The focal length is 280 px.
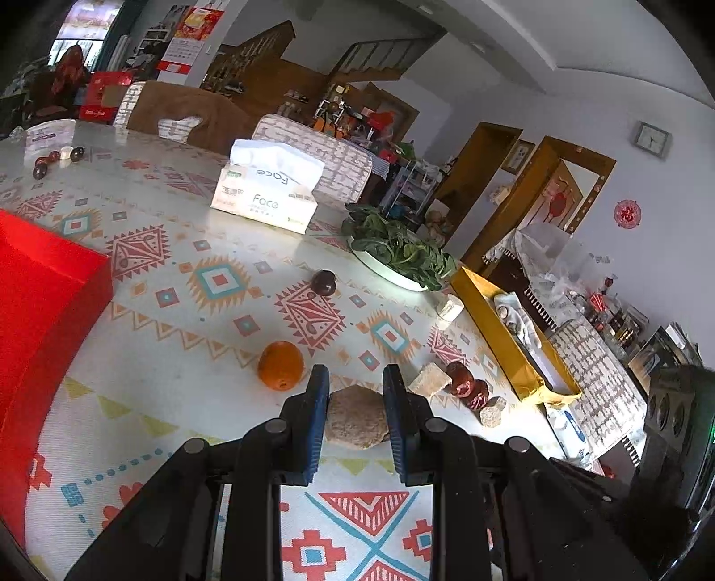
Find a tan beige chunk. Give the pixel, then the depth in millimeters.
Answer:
[356, 418], 106 millimeters

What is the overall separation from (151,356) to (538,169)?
317.2cm

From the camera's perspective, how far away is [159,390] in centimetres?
12.4

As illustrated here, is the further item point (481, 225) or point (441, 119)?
point (441, 119)

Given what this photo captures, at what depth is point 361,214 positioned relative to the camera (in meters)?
0.438

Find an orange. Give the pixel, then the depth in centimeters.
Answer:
[281,366], 15.6 centimeters

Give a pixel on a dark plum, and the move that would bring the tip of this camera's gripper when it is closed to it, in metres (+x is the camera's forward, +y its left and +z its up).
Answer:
[323, 282], offset (0.140, 0.032, 0.053)

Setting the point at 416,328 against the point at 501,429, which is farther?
the point at 416,328

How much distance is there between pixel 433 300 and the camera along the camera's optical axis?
424 mm

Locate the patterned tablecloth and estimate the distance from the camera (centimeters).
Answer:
(214,286), 21.2 centimeters

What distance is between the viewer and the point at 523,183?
87.76 inches

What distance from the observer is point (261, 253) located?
284mm

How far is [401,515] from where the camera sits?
0.135m

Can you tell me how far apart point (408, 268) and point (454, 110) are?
4827mm

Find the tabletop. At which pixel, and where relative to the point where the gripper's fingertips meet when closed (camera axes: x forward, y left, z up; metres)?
[187, 357], offset (0.021, 0.109, -0.002)

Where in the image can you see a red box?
(40,286)

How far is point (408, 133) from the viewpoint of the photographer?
12.786 ft

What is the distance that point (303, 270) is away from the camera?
0.302 m

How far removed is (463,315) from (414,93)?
4.634 metres

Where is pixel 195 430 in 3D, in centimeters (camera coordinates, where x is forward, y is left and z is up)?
(12.1, 8.8, -7.1)

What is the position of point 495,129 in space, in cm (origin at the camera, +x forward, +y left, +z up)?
(272.9, -181.0, 223.7)

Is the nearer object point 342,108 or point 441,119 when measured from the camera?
point 342,108

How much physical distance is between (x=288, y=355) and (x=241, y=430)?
0.178ft
